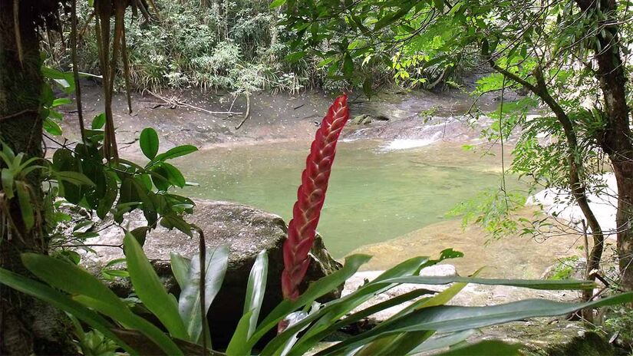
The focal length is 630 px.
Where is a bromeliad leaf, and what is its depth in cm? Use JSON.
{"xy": [151, 288], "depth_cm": 96.8}
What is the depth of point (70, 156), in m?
1.181
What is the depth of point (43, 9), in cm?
115.9
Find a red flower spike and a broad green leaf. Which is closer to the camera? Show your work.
Red flower spike: pixel (311, 199), depth ~ 84.6 cm
Broad green leaf: pixel (499, 282), depth ~ 96.5 cm
Compare the depths: 84.6 < 96.5
Closer to the camera: red flower spike
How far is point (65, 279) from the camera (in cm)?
91.2
